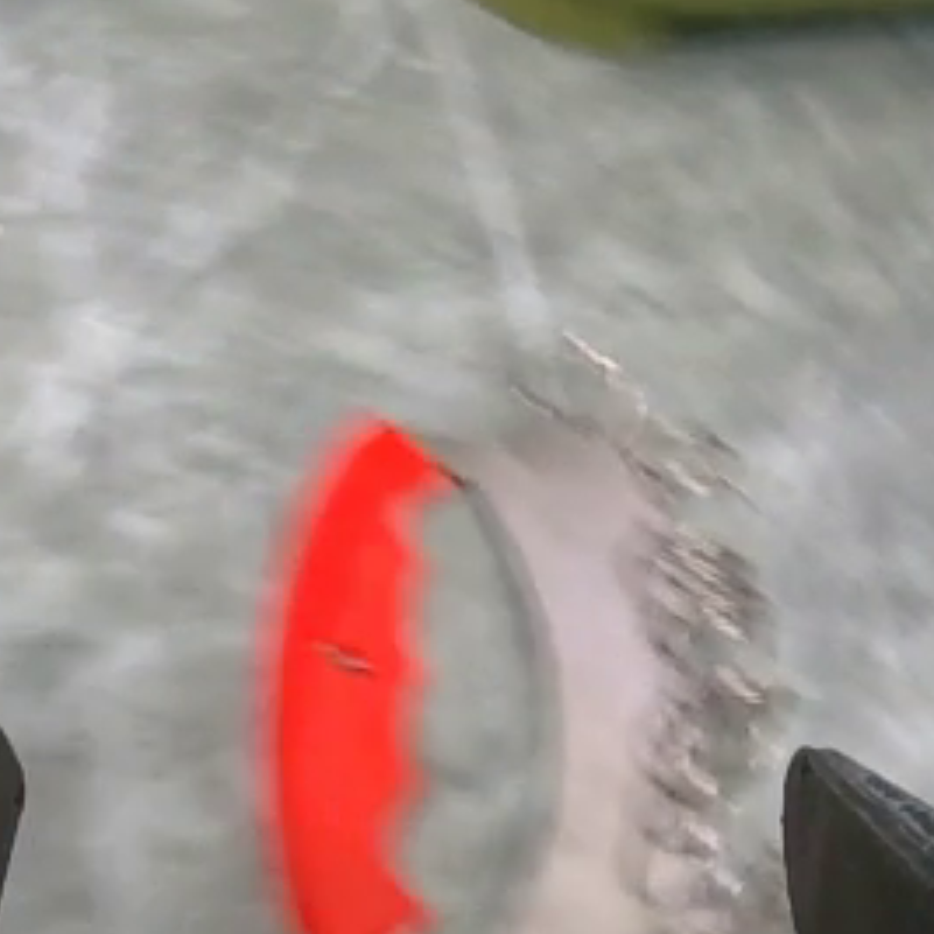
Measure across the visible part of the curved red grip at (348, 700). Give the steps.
Actual size ≈ 2.6 cm
Endpoints: (268, 696), (405, 703)
Size in pixels = √((405 - 268)² + (703 - 696)²) = 137 px
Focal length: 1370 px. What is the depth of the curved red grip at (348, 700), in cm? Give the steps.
Distance from the camera = focal length × actual size / size in pixels = 1370 × 2.6 / 137 = 26.0 cm
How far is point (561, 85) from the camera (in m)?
0.372
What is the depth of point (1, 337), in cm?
27.0
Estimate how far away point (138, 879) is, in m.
0.228
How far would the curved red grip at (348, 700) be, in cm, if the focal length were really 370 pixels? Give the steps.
Distance from the camera = focal length × actual size / size in pixels = 370 × 2.6 / 137 = 7.0 cm
